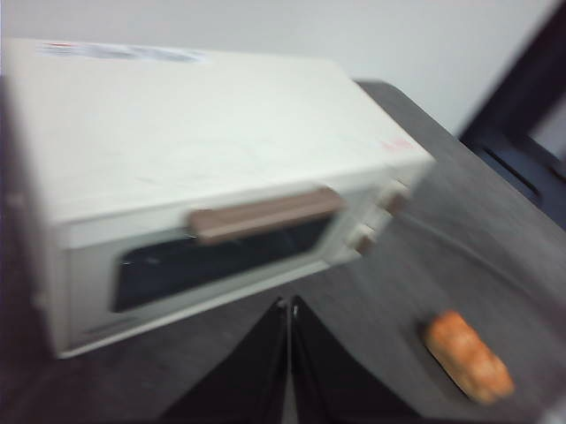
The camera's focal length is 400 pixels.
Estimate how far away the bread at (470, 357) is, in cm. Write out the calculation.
Physical span ≈ 5.5 cm
Opposite edges: (450, 376), (485, 345)
Span in pixels = sqrt((485 - 450)^2 + (376 - 345)^2) = 47 px
Depth = focal length * physical span / span in pixels = 400 * 5.5 / 47 = 46.8 cm
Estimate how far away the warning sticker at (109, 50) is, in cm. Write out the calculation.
Physical span ≈ 14.9 cm
Opposite edges: (37, 47), (204, 56)
Span in pixels = sqrt((204 - 37)^2 + (56 - 47)^2) = 167 px
Depth = focal length * physical span / span in pixels = 400 * 14.9 / 167 = 35.7 cm
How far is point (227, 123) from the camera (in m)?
0.345
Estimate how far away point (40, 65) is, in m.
0.315
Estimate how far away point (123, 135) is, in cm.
29.0
